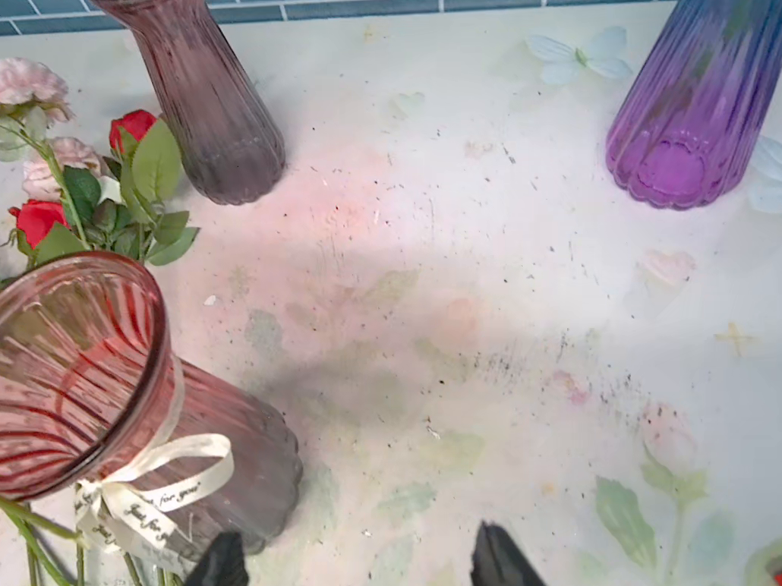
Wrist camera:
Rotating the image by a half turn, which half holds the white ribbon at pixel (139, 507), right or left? right
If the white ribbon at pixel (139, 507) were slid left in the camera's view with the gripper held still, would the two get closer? no
